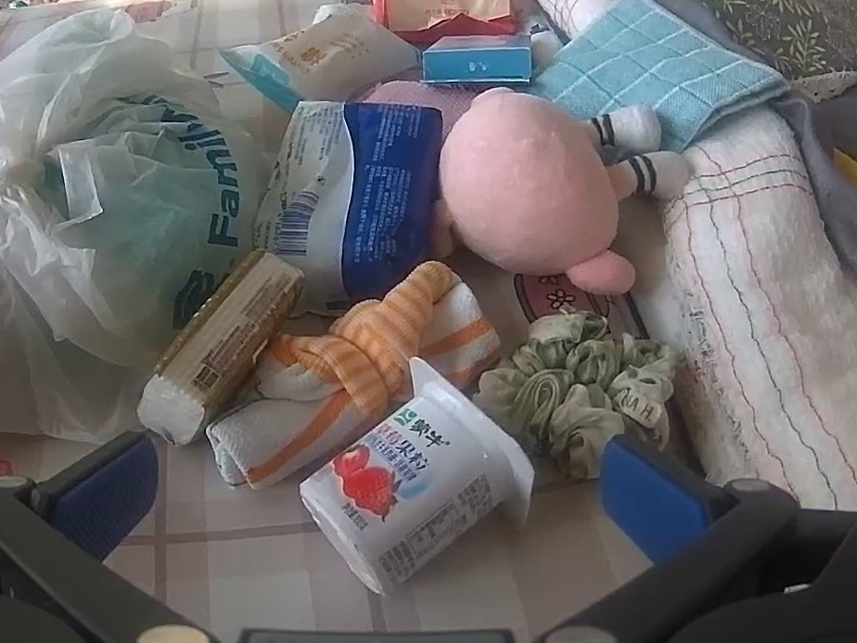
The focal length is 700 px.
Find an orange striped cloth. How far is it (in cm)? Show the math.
Pixel: (317, 392)
Endpoints: (211, 443), (479, 306)
Apparent size = sqrt((479 - 211)^2 + (443 - 306)^2) = 301 px
True size ≈ 11.9 cm
Depth = focal length * true size / apparent size = 700 * 11.9 / 301 = 27.7 cm
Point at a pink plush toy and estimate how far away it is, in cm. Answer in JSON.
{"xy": [533, 199], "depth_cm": 31.1}
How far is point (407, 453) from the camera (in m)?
0.22
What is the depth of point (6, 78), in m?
0.29
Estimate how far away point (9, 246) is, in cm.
25.6
